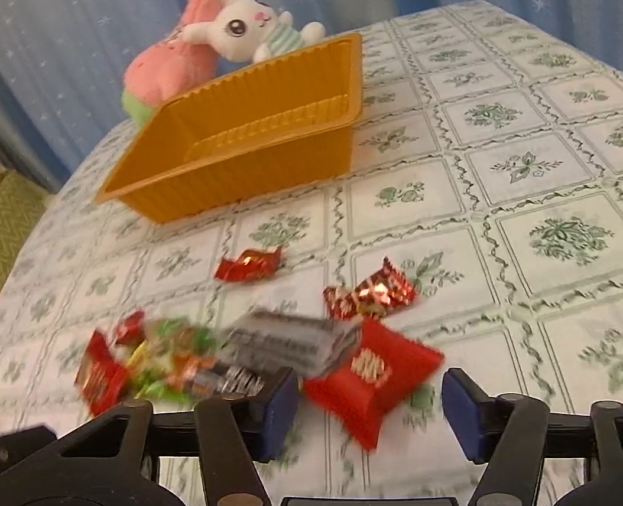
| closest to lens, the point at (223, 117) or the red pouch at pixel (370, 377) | The red pouch at pixel (370, 377) |
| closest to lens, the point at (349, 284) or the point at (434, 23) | The point at (349, 284) |
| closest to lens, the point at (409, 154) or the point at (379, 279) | The point at (379, 279) |
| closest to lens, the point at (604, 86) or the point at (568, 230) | The point at (568, 230) |
